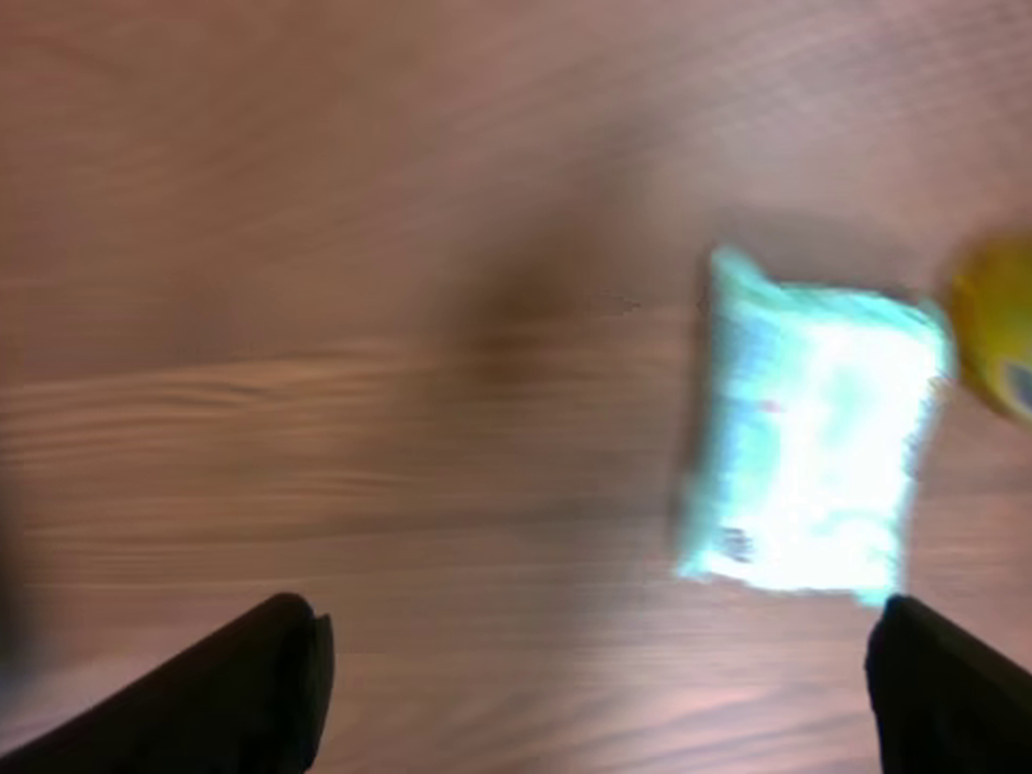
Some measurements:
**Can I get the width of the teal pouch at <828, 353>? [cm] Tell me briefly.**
I'd say 7.1 centimetres.

